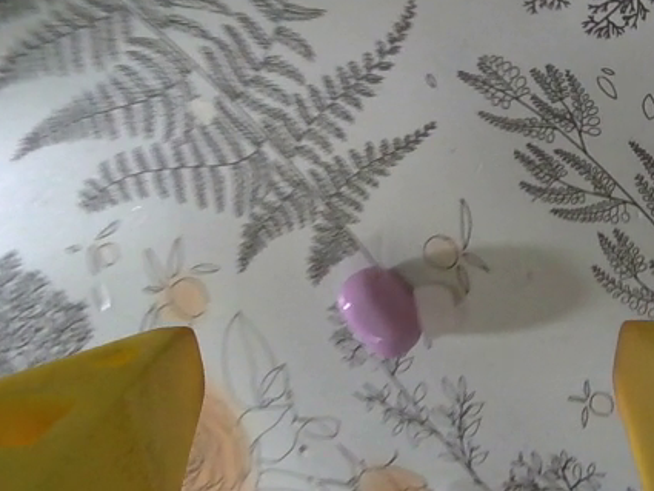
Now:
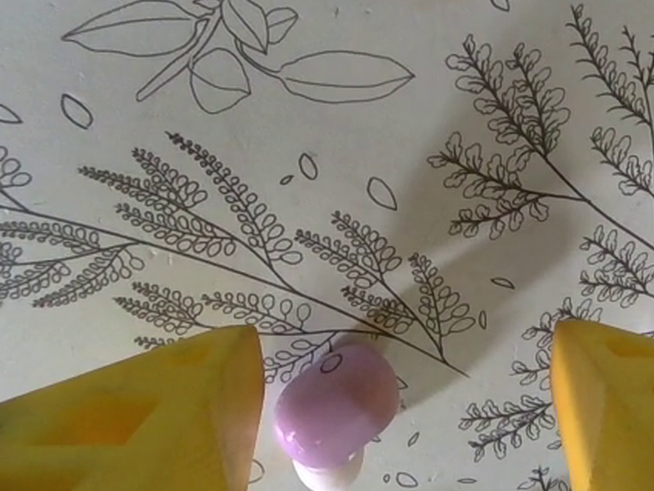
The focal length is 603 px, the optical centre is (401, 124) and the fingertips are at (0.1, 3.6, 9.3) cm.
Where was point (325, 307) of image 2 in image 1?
out of view
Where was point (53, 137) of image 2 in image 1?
[627, 115]
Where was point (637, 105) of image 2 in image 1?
out of view
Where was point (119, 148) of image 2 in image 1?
out of view
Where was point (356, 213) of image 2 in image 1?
out of view
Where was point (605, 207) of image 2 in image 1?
out of view
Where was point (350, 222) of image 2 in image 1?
out of view
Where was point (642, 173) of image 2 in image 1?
out of view
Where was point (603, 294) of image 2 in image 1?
out of view
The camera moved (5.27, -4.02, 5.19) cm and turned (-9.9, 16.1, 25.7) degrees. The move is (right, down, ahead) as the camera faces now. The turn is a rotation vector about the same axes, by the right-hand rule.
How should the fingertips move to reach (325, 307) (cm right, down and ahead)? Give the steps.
In image 1: out of view, so can't triangulate
Estimated depth ≈ 10.3 cm
Right of the camera = (x - centre x) * depth / focal length = (325 - 401) * 10.3 / 603 = -1.3 cm
Down from the camera = (y - centre y) * depth / focal length = (307 - 124) * 10.3 / 603 = 3.1 cm
From the fingertips = (right, down, depth) - fingertips = (-1.3, 3.1, 10.3) - (0.1, 3.6, 9.3) = (-1.4, -0.5, 1.0) cm
Between the fingers? maybe
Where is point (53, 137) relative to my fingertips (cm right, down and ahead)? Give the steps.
In image 1: (627, 115)
Lens distortion: small
Corrected for the turn = (627, 115) rotated by (9.9, -16.1, -25.7) degrees = (409, -43)
Disparity in x = 409 - 53 = 356 px
Pixels from centre = 409 - 401 = 8 px
Depth = (focal length * move right - pixels from centre * move ahead) / disparity = (603 * 5.27 - 8 * 5.19) / 356 = (3177.81 - 41.52) / 356 = 3136.29 / 356 = 8.8 cm
Right of the camera = (x - centre x) * depth / focal length = (53 - 401) * 8.8 / 603 = -5.1 cm
Down from the camera = (y - centre y) * depth / focal length = (137 - 124) * 8.8 / 603 = 0.2 cm
From the fingertips = (right, down, depth) - fingertips = (-5.1, 0.2, 8.8) - (0.1, 3.6, 9.3) = (-5.2, -3.4, -0.5) cm
Between the fingers? no
